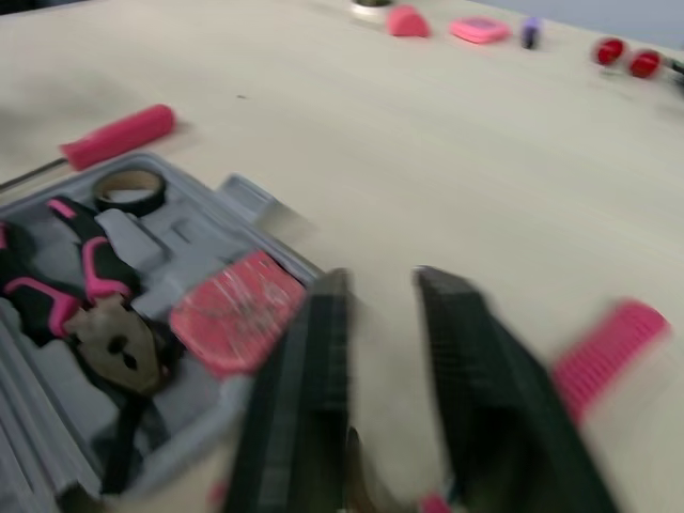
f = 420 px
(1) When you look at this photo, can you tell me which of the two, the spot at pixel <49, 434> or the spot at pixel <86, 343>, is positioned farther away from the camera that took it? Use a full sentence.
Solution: Between the spot at pixel <49, 434> and the spot at pixel <86, 343>, the greater distance from the camera belongs to the spot at pixel <86, 343>.
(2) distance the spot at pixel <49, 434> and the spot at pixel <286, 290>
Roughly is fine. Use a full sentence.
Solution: The distance of the spot at pixel <49, 434> from the spot at pixel <286, 290> is about 108 millimetres.
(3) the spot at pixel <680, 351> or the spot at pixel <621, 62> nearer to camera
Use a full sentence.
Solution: The nearer to the camera, of the spot at pixel <680, 351> and the spot at pixel <621, 62>, is the spot at pixel <680, 351>.
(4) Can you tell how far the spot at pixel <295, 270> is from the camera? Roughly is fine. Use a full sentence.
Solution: From the viewpoint of this photo, the spot at pixel <295, 270> is 216 millimetres away.
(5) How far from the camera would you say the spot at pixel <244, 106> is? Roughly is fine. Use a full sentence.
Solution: The z-distance from the camera to the spot at pixel <244, 106> is 372 millimetres.
